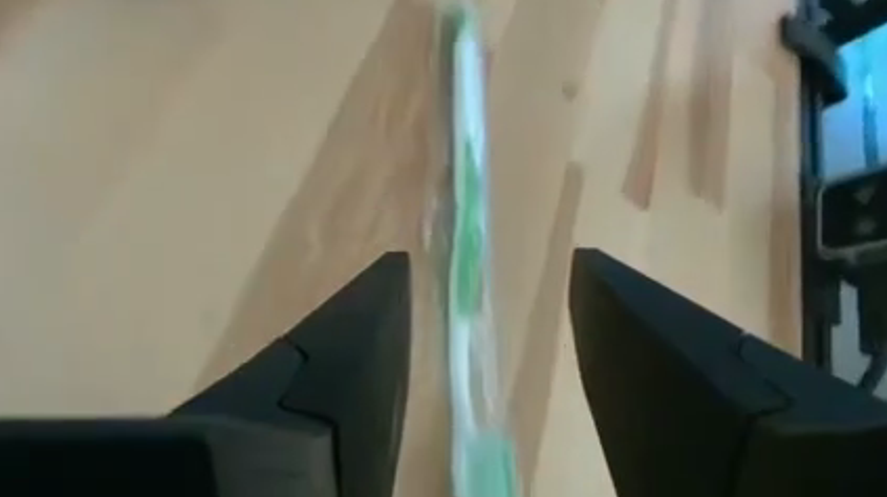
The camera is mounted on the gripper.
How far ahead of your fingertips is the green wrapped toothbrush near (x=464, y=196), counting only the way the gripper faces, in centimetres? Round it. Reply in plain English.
12 cm or so.
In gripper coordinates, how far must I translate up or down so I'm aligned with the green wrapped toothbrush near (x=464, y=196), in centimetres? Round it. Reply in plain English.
It's 4 cm down in the gripper's frame.
